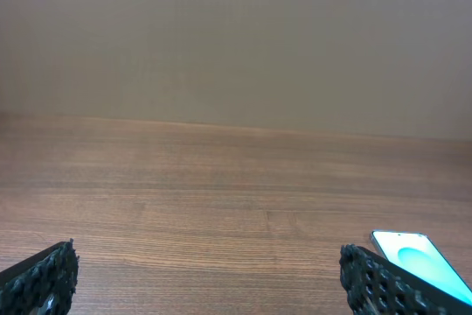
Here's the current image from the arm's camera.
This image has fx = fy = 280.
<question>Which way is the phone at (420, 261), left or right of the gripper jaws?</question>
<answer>Right</answer>
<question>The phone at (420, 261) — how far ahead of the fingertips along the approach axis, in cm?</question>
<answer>About 16.4 cm</answer>
